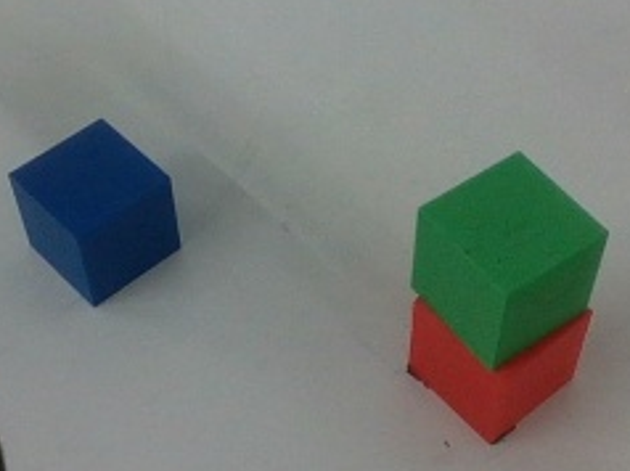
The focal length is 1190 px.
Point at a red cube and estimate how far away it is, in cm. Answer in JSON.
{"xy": [501, 395], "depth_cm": 45.5}
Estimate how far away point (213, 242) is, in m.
0.55
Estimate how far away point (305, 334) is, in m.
0.52
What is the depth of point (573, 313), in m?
0.45
